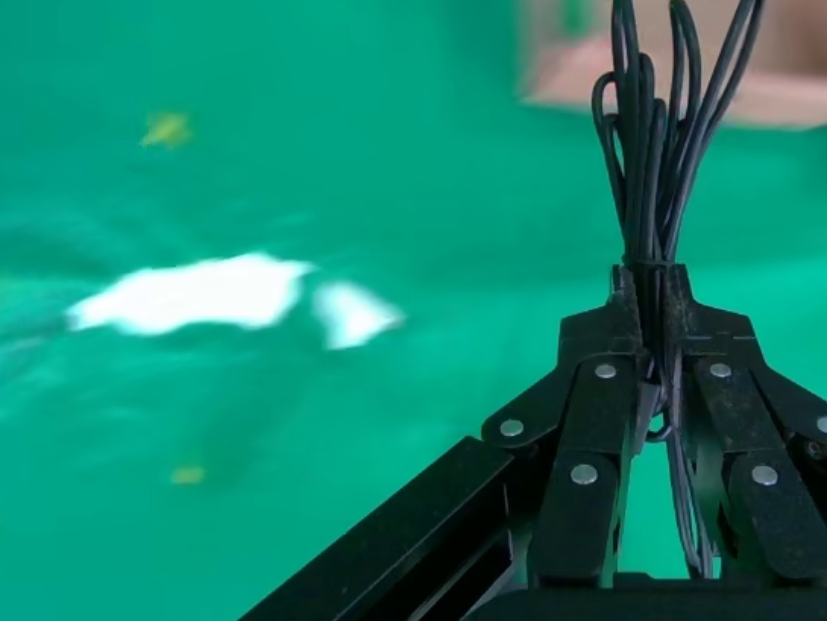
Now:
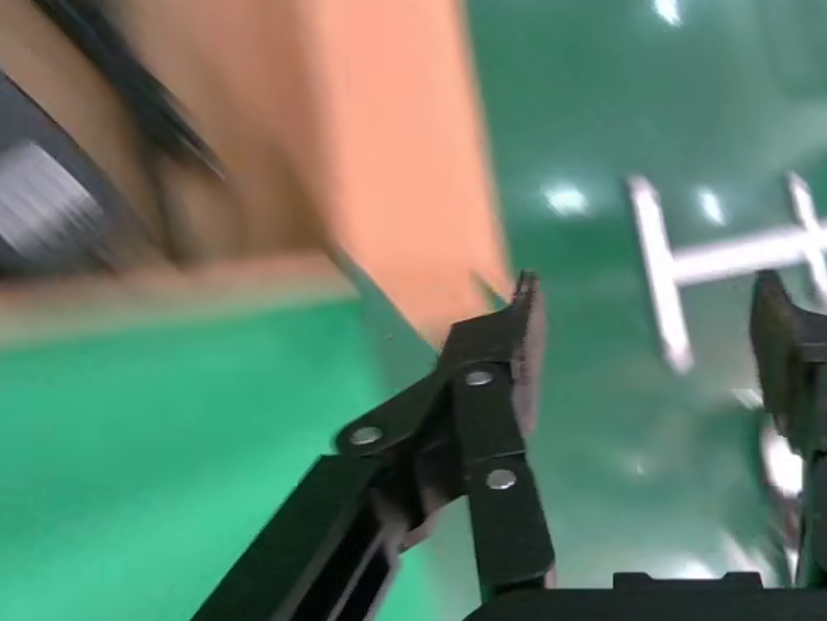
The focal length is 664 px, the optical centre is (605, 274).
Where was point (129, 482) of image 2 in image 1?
[714, 232]
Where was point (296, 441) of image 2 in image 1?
[819, 238]
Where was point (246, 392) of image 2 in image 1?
[786, 187]
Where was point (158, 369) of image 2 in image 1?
[732, 151]
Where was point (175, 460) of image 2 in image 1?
[741, 226]
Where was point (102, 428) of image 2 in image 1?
[698, 186]
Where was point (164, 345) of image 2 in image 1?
[735, 134]
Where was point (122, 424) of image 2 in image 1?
[710, 186]
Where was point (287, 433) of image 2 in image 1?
[813, 230]
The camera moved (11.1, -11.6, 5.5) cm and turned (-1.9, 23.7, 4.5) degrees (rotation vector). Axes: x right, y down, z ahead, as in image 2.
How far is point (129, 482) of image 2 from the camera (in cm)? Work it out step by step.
Match in image 1: (714, 232)
Lens distortion: small
Corrected for the turn = (714, 232) rotated by (1.9, -23.7, -4.5) degrees = (430, 211)
Disparity in x = 430 - 129 = 301 px
Pixels from centre = 430 - 605 = -175 px
Depth = (focal length · move right - pixels from centre · move ahead) / disparity = (664 · 11.1 - (-175) · 5.5) / 301 = (7370.4 - (-962.5)) / 301 = 8332.9 / 301 = 27.7 cm
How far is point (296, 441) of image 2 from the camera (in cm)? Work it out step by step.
Match in image 1: (819, 238)
Lens distortion: small
Corrected for the turn = (819, 238) rotated by (1.9, -23.7, -4.5) degrees = (533, 212)
Disparity in x = 533 - 296 = 237 px
Pixels from centre = 533 - 605 = -72 px
Depth = (focal length · move right - pixels from centre · move ahead) / disparity = (664 · 11.1 - (-72) · 5.5) / 237 = (7370.4 - (-396)) / 237 = 7766.4 / 237 = 32.8 cm
